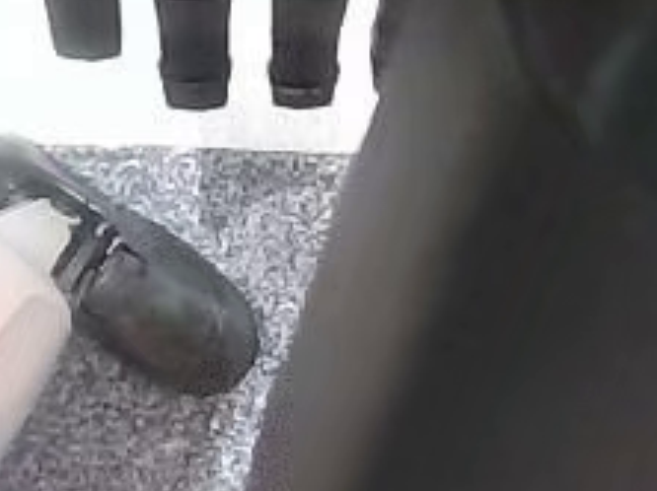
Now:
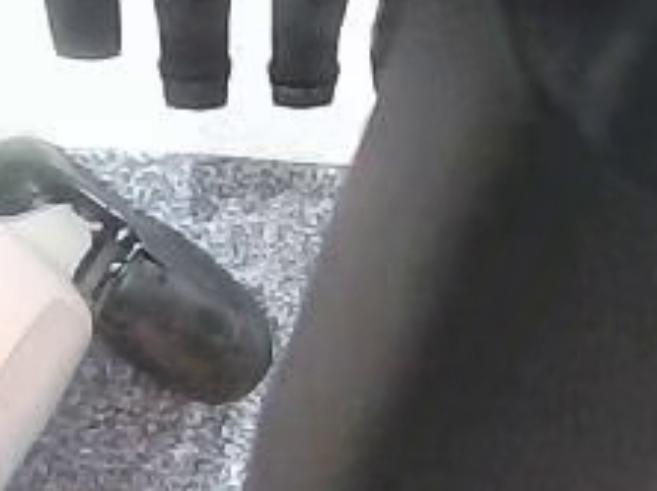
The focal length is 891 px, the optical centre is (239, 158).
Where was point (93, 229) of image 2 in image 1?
[71, 224]
